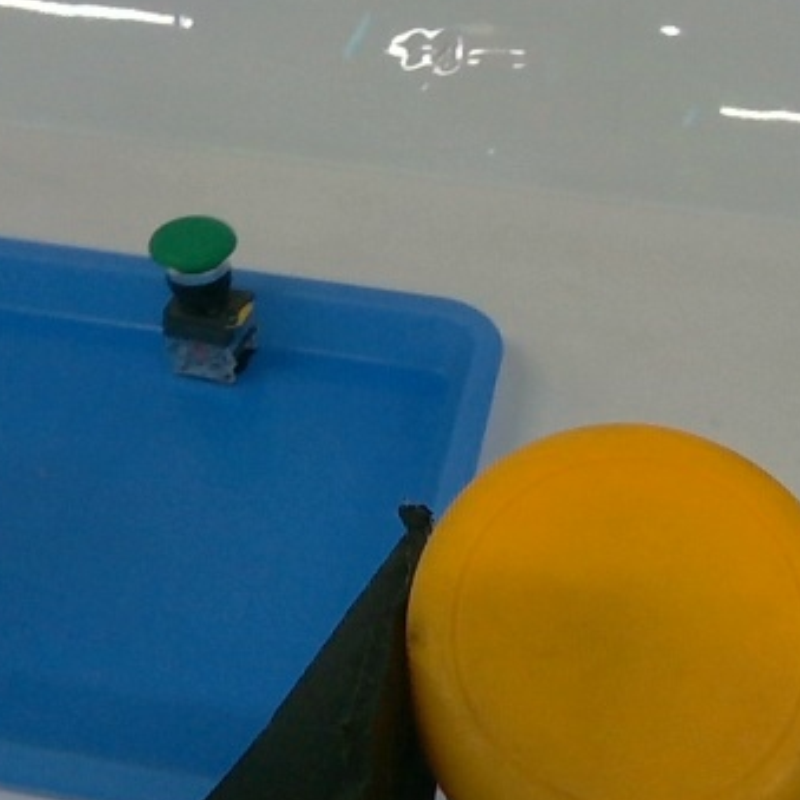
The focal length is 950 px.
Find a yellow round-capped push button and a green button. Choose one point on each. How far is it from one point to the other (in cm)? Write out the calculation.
Yellow round-capped push button: at (638, 624), depth: about 7.5 cm
Green button: at (192, 244), depth: about 41.7 cm
Offset across the image: about 16.3 cm
Depth offset = 41.7 - 7.5 = 34.2 cm
Distance = sqrt(offset across the image^2 + depth offset^2) = sqrt(16.3^2 + 34.2^2) = 37.9 cm
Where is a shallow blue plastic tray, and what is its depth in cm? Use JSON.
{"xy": [123, 546], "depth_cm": 38.5}
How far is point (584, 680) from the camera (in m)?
0.073
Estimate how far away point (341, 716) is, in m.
0.070
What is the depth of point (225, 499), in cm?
40.6
